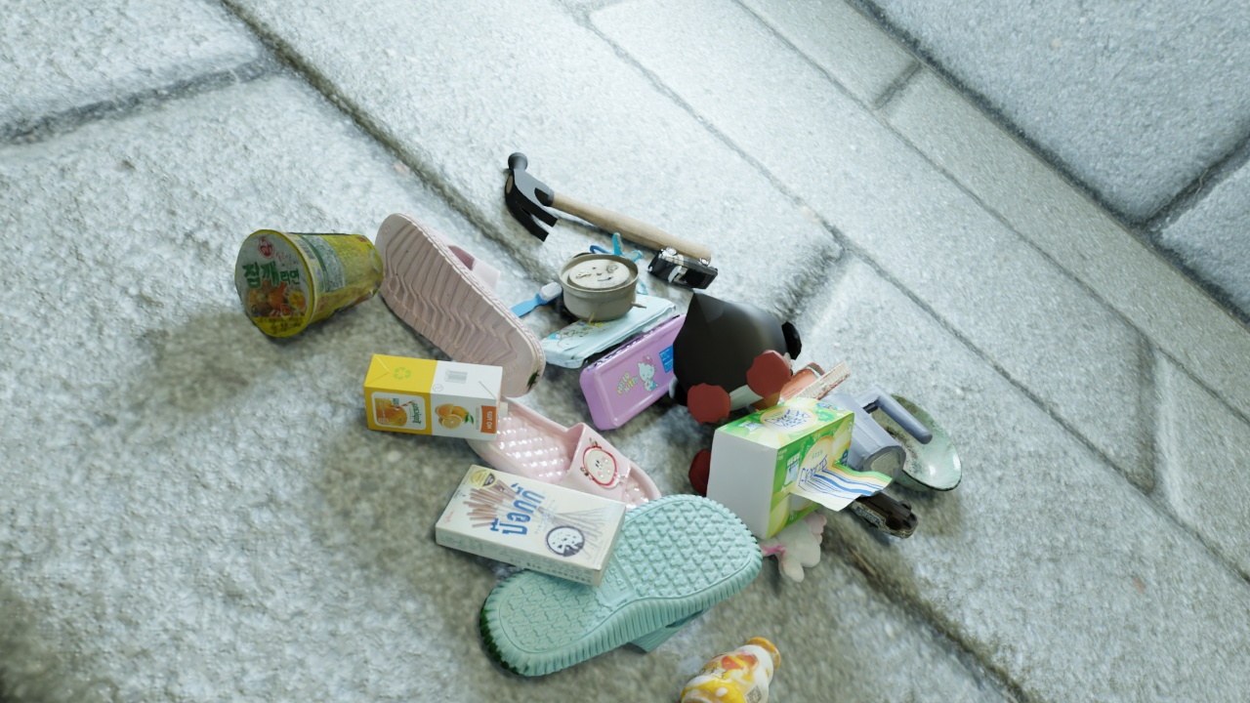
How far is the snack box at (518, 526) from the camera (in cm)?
78.3
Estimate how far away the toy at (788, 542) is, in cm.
97.5
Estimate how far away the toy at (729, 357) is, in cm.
104.8
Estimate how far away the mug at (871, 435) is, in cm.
108.4
